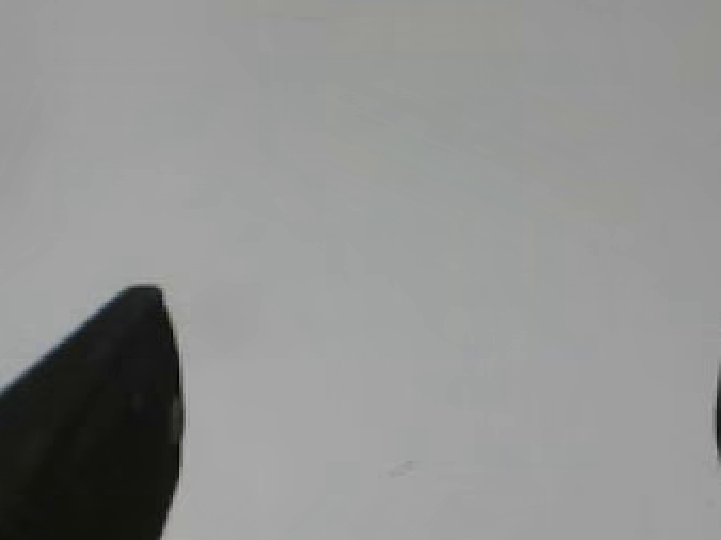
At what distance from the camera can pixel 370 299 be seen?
36.4 cm

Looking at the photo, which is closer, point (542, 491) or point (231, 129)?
point (542, 491)

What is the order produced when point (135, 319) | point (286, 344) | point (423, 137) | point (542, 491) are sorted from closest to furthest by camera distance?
point (135, 319) < point (542, 491) < point (286, 344) < point (423, 137)

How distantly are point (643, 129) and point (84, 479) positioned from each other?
1.111ft

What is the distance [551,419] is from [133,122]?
194 millimetres

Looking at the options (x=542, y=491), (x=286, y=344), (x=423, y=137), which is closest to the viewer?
(x=542, y=491)

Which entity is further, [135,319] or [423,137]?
[423,137]

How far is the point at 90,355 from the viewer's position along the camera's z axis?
102mm

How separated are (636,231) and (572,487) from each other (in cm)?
9.9

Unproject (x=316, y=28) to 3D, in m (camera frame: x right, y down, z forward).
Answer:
(-0.019, -0.100, 0.432)

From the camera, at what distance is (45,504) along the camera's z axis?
8.7 centimetres

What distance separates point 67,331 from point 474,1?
0.211m

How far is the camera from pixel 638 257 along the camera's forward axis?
36.9 centimetres

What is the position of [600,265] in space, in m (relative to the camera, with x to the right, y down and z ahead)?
(0.085, -0.001, 0.367)

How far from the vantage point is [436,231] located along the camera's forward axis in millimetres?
378

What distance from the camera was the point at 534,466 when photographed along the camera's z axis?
33.2 cm

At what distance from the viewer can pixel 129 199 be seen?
0.390 meters

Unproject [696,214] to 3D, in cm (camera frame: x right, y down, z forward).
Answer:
(12.4, -2.0, 37.7)

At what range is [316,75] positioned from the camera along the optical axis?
418mm

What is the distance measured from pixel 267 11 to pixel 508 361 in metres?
0.187

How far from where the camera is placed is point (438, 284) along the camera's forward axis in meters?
0.367

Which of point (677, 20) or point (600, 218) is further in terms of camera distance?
point (677, 20)

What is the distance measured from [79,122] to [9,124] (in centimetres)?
2.6
